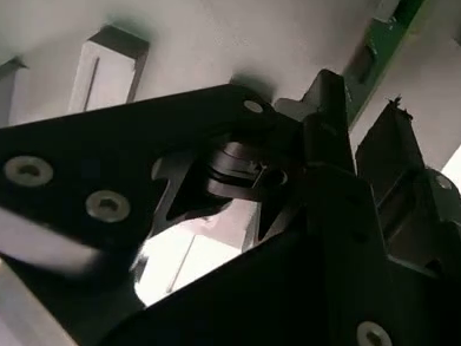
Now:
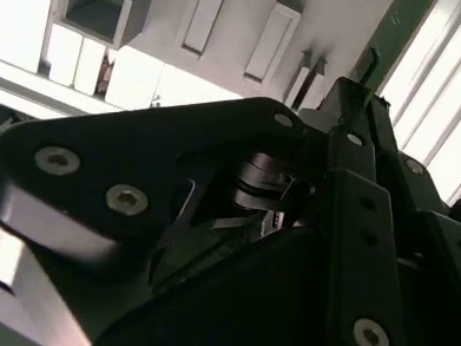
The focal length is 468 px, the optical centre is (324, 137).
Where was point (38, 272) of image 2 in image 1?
on the gripper
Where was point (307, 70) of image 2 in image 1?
hidden
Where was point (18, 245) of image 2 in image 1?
on the gripper
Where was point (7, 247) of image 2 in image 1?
on the gripper
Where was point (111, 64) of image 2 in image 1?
out of view
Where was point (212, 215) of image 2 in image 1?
on the gripper
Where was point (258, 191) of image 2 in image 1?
moved
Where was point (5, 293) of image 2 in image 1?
on the gripper
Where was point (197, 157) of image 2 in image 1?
on the gripper
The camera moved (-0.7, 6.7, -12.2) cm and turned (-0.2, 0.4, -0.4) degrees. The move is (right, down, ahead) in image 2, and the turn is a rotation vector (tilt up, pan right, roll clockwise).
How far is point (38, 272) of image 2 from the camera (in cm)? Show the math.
Same point in image 1: it moves with the camera, so can't triangulate
Depth by eye ≈ 6.8 cm
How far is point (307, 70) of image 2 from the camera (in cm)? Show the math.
Same point in image 1: hidden, so can't triangulate
Depth by eye ≈ 29.2 cm
